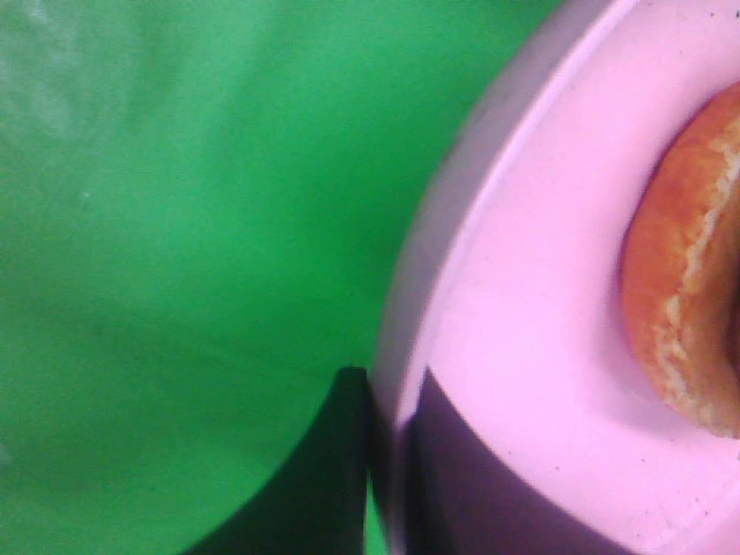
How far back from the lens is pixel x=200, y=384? I'd say 240 mm.
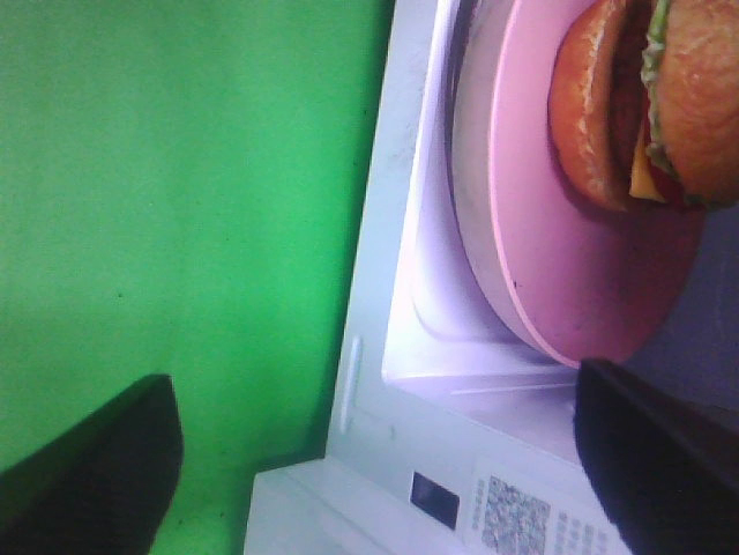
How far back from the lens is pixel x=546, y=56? I'd say 270 mm.
